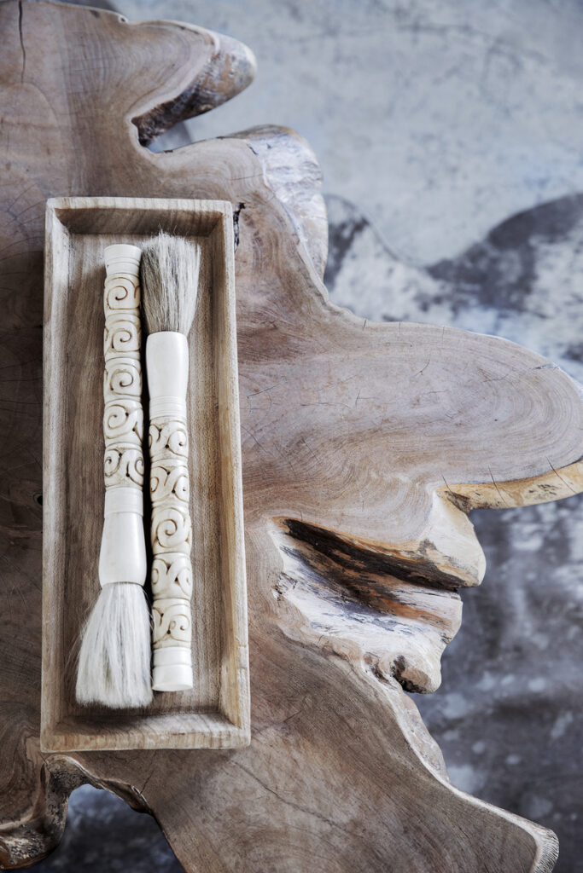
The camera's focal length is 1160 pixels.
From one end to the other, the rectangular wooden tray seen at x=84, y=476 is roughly 356 mm.
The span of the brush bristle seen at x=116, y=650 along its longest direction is 76 mm.
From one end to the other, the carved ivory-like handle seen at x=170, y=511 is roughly 227 mm.
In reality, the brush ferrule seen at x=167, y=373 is 26 mm wide.
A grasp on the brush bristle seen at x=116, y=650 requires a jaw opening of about 42 mm.
